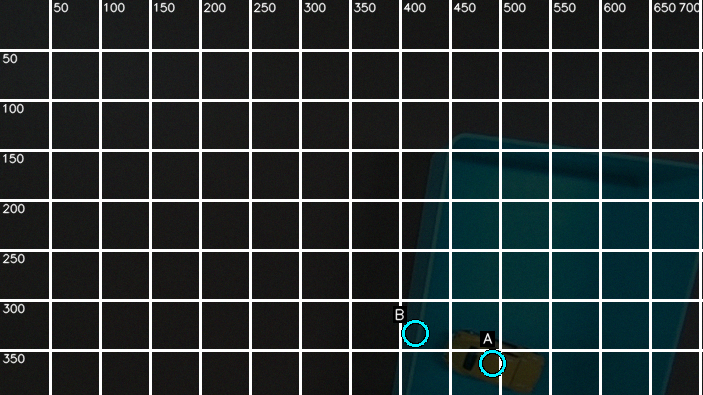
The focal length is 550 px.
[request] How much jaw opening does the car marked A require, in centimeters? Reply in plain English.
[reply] The car marked A measures 4.4 centimeters across.
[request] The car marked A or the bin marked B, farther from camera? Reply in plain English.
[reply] When the car marked A and the bin marked B are compared by camera distance, the farther is the car.
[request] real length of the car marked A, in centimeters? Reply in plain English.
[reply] The longest visible dimension of the car marked A is 10.4 centimeters.
